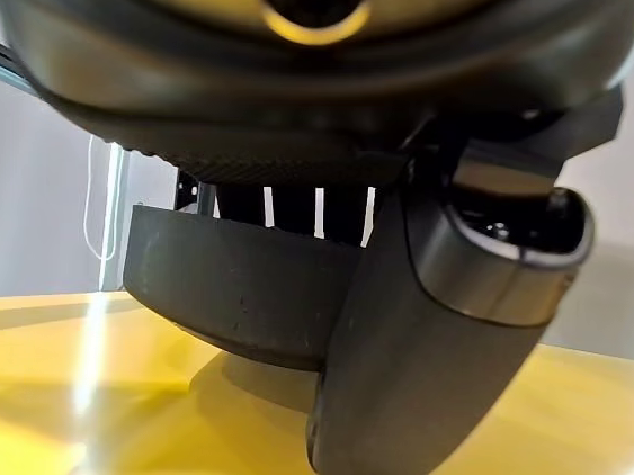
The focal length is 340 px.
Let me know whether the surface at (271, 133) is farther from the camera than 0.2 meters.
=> No
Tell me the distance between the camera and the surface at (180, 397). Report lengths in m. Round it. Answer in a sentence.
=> The surface at (180, 397) has a depth from the camera of 0.16 meters.
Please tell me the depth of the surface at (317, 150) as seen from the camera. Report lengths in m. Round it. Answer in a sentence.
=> The estimated depth of the surface at (317, 150) from the camera is 0.07 meters.
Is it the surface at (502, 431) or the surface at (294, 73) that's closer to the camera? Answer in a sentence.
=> Weighing the surface at (502, 431) against the surface at (294, 73) for camera distance, the nearer is the surface at (294, 73).
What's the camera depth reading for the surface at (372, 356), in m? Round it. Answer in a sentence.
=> The distance from the camera to the surface at (372, 356) comes out to 0.09 meters.
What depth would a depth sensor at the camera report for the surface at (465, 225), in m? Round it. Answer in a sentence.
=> Relative to the camera, the surface at (465, 225) sits at a depth of 0.07 meters.
